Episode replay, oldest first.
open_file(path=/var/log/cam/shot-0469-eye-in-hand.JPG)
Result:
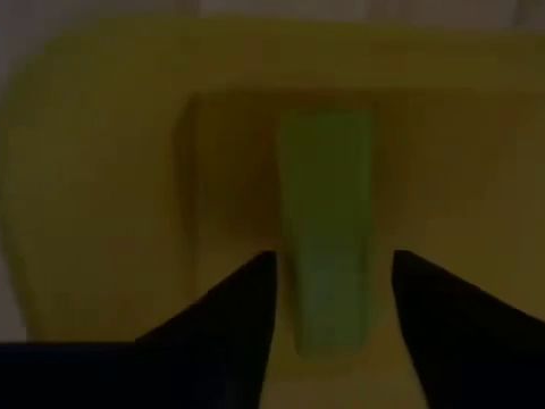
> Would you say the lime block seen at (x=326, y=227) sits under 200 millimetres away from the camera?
yes
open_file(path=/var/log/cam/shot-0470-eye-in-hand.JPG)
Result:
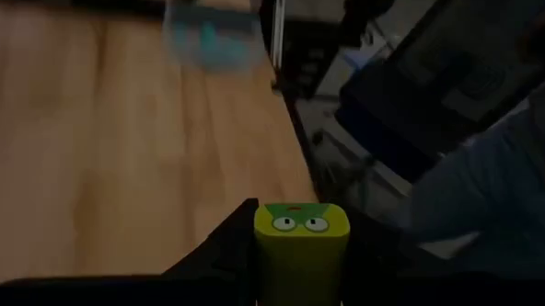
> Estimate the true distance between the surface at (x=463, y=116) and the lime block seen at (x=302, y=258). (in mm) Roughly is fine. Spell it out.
one thousand four hundred six millimetres
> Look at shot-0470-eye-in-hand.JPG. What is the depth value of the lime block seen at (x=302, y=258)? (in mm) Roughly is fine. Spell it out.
seventy-six millimetres
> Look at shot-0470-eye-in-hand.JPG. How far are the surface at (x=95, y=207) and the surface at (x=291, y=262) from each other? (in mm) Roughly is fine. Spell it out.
three hundred seventy millimetres
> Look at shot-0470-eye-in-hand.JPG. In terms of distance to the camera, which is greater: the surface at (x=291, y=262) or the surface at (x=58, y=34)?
the surface at (x=58, y=34)
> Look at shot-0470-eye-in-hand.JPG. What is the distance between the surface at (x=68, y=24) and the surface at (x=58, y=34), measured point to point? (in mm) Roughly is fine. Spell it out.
thirty-six millimetres
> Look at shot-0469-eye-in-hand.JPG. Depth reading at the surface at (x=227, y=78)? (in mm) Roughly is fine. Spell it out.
one hundred six millimetres
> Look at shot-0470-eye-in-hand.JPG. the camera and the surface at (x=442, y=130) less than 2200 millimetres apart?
yes
